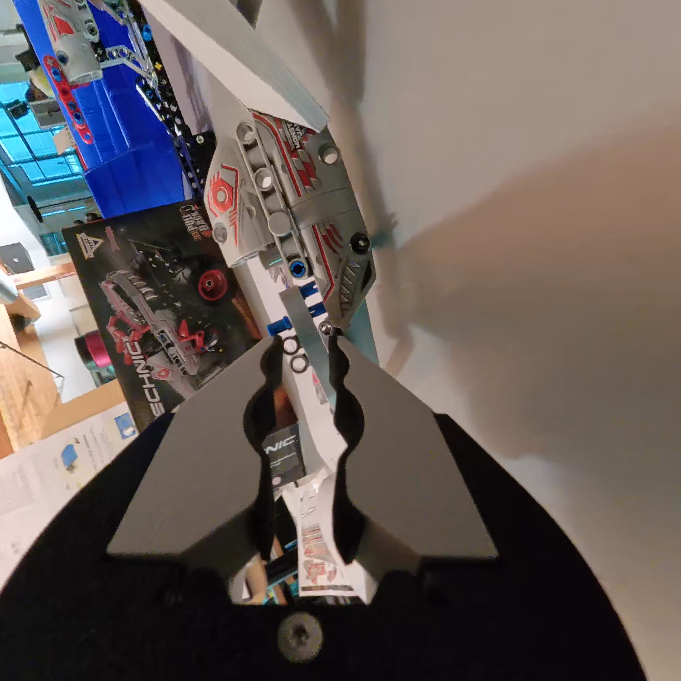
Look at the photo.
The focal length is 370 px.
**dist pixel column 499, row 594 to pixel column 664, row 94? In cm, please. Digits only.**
8.5

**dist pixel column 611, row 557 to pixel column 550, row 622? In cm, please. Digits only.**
6.7

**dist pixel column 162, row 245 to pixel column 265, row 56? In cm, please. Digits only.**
30.4

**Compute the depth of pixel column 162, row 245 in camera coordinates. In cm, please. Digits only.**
37.3

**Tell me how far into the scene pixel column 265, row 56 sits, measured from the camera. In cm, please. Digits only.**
11.4

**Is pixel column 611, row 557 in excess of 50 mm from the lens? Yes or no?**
yes

